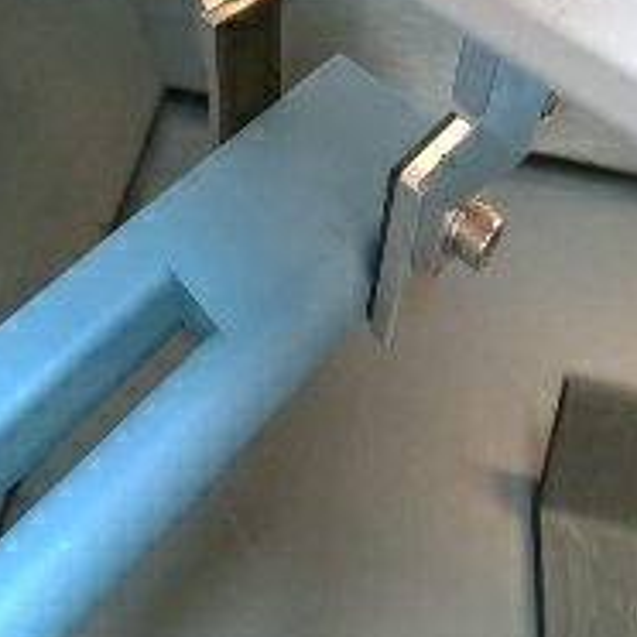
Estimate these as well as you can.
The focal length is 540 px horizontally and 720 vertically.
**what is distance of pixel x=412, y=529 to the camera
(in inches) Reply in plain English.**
Relative to the camera, pixel x=412, y=529 sits at a depth of 8.4 inches.

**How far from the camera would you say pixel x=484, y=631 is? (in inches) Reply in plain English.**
Seen from the camera, pixel x=484, y=631 lies at a depth of 7.8 inches.

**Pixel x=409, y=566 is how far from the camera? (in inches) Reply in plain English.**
Pixel x=409, y=566 lies at roughly 8.2 inches from the camera.

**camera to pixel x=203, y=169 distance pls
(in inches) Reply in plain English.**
Looking through the camera, pixel x=203, y=169 is about 5.9 inches away.

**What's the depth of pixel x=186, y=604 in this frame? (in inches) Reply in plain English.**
In this image, the depth of pixel x=186, y=604 is roughly 7.7 inches.

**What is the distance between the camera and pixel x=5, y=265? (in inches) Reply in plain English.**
In this image, the depth of pixel x=5, y=265 is roughly 8.5 inches.

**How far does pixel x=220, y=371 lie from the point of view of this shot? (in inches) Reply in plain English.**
The depth of pixel x=220, y=371 is 4.9 inches.

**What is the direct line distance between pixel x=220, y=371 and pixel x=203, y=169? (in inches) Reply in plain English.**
Measured in 3D, the distance from pixel x=220, y=371 to pixel x=203, y=169 is 2.0 inches.

